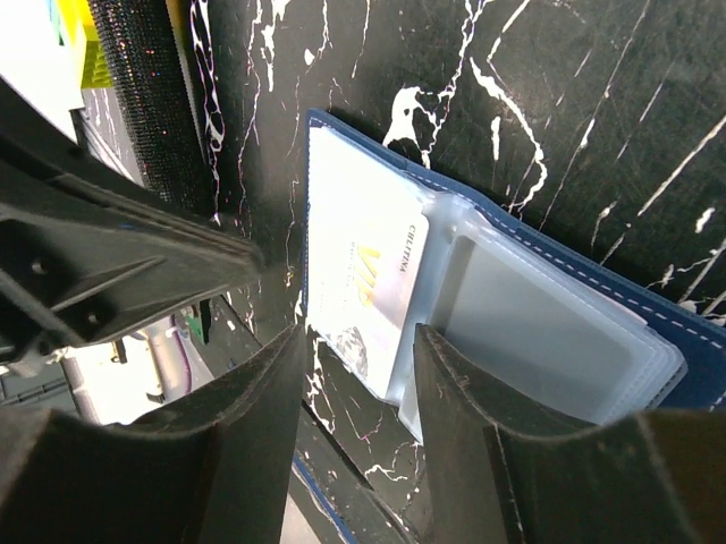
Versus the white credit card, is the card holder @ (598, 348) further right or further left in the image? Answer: Right.
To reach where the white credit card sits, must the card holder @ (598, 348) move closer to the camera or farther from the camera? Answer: Farther.
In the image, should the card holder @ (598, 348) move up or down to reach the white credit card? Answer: Up.
